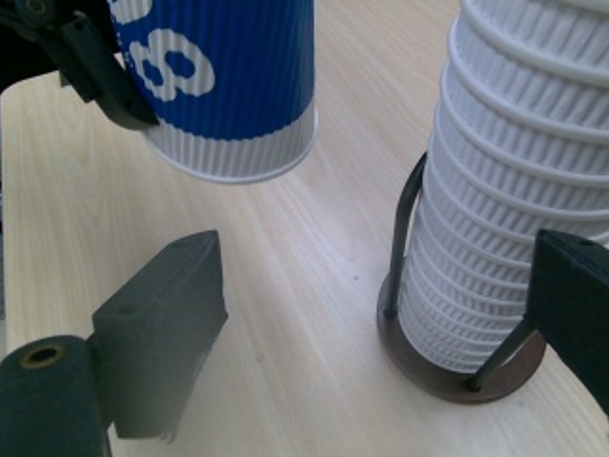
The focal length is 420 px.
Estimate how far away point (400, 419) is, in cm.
24.2
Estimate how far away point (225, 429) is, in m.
0.242
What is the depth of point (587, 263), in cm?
7.9
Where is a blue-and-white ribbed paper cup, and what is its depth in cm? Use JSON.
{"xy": [216, 52], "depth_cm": 11.7}
